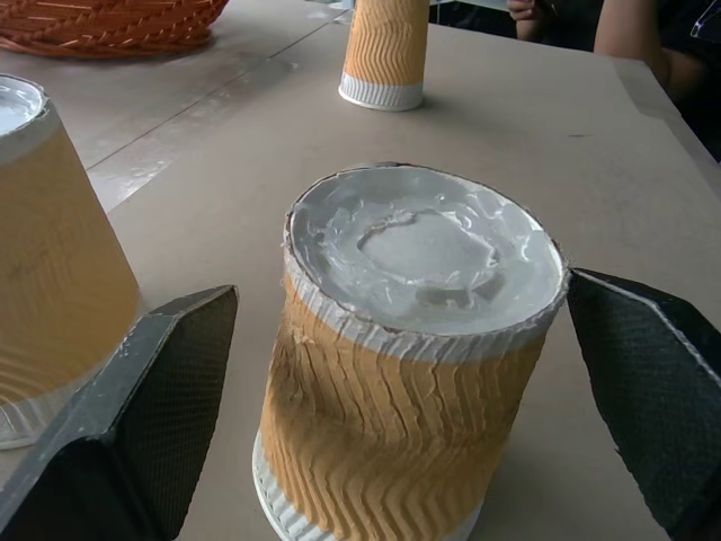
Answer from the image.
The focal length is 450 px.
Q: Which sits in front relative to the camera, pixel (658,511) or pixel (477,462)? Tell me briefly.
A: Going with pixel (658,511).
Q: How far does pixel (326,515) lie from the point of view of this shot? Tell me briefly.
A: Looks like 3.8 inches.
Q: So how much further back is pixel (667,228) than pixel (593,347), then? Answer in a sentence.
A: Pixel (667,228) is 6.6 inches farther back.
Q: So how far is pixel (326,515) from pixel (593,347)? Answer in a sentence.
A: They're about 2.6 inches apart.
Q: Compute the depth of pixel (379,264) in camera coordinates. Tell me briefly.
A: About 3.2 inches from the camera.
